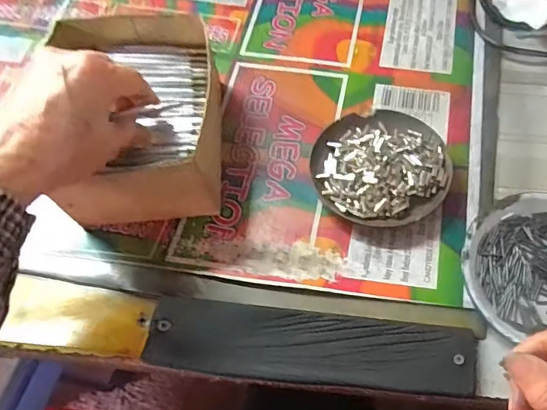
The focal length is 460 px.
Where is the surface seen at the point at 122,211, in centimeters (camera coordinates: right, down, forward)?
(-10.8, 0.9, 38.9)

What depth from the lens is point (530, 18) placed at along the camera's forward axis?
470 mm

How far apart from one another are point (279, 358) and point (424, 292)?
11.8 centimetres

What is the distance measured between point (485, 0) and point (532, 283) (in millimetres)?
331

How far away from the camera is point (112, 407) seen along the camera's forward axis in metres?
0.969

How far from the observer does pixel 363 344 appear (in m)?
0.313

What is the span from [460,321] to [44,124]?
0.287 meters

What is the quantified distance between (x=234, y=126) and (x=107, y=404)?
30.00 inches

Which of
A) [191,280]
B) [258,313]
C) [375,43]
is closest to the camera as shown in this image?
[258,313]

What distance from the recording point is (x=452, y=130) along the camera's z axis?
0.412 metres

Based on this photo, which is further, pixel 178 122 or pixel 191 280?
pixel 178 122

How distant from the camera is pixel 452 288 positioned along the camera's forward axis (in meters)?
0.328

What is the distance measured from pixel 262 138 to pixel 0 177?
0.206 metres

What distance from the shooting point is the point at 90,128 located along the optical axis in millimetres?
322

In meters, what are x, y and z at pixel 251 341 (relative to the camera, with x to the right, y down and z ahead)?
(-0.013, 0.096, 0.324)

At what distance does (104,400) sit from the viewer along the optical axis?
98.4cm

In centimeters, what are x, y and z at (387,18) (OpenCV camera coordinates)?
(12.4, -19.0, 50.1)

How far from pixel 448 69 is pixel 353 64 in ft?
0.307

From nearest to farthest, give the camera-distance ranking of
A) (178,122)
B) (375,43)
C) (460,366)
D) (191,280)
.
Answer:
(460,366) → (191,280) → (178,122) → (375,43)

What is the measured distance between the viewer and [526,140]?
39.7cm

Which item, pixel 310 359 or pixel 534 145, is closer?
pixel 310 359

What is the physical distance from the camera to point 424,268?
1.125 ft

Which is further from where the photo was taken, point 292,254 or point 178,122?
point 178,122
